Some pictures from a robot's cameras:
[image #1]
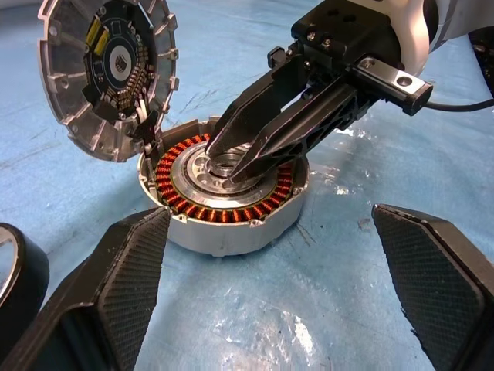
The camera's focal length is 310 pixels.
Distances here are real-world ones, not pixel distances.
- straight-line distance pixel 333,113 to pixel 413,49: 51 millimetres
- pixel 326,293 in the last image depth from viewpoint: 155 millimetres
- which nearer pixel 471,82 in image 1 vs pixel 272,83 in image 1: pixel 272,83 in image 1
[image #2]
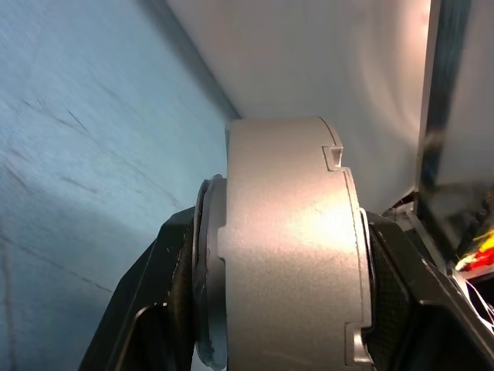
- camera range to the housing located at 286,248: 65 millimetres
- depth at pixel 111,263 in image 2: 152 millimetres
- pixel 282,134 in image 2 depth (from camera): 84 millimetres
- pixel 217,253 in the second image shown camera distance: 65 millimetres
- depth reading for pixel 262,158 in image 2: 77 millimetres
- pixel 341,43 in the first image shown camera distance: 142 millimetres
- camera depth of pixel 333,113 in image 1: 151 millimetres
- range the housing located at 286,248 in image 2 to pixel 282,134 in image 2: 33 millimetres
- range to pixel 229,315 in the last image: 62 millimetres
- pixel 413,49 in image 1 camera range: 149 millimetres
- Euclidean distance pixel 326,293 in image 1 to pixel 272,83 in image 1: 116 millimetres
